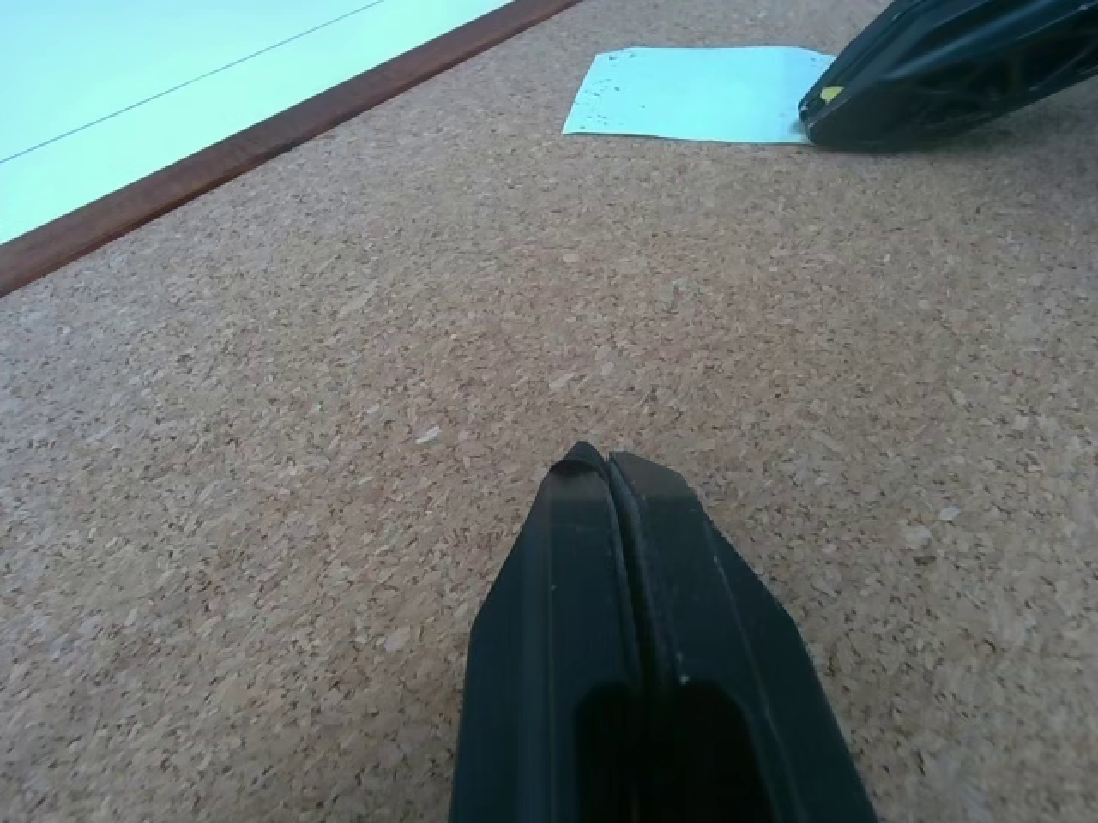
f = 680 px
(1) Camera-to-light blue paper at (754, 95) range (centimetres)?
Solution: 19.2 cm
